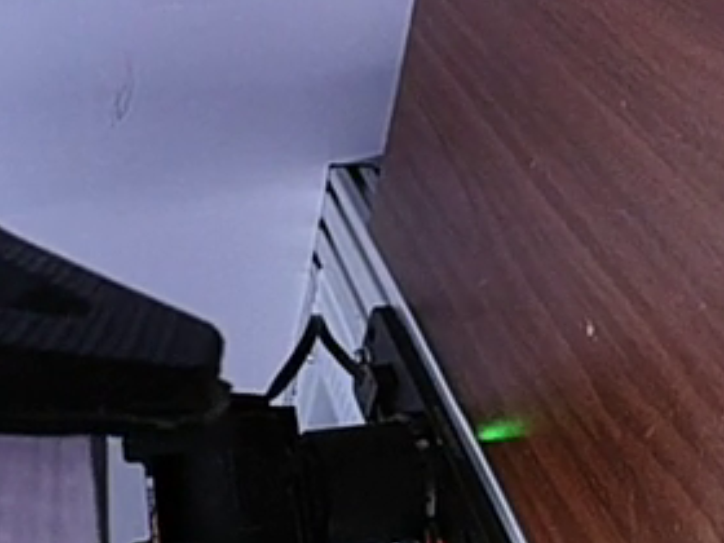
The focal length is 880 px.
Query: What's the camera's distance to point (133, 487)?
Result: 36.5 cm
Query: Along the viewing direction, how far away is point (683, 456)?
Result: 27.0 cm
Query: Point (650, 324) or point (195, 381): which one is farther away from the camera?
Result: Point (650, 324)
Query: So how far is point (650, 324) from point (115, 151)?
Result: 35.1 cm
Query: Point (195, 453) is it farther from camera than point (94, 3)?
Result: Nope
